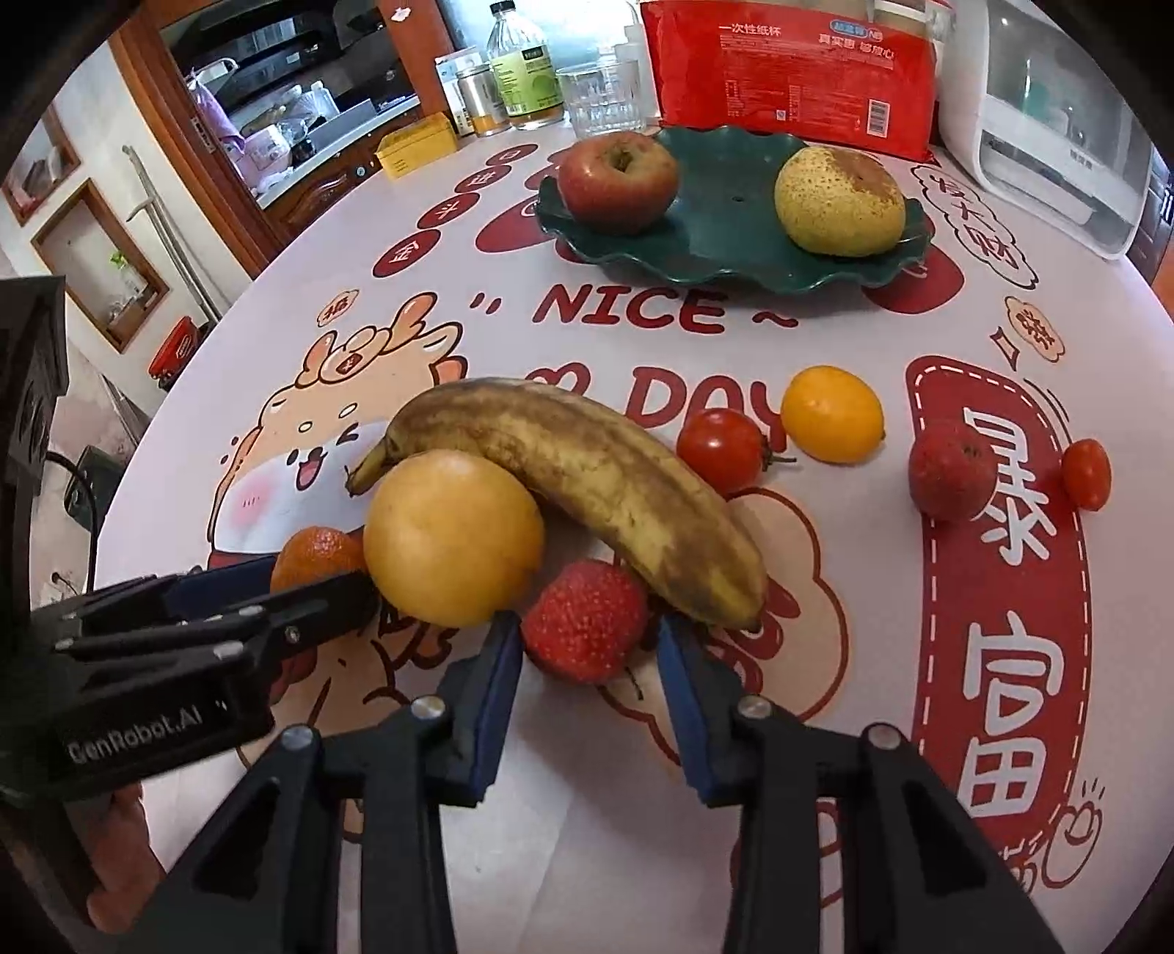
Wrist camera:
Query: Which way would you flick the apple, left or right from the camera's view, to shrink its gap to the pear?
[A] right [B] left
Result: [A]
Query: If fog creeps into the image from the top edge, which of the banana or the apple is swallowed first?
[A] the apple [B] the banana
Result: [A]
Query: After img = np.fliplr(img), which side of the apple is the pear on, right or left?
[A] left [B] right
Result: [A]
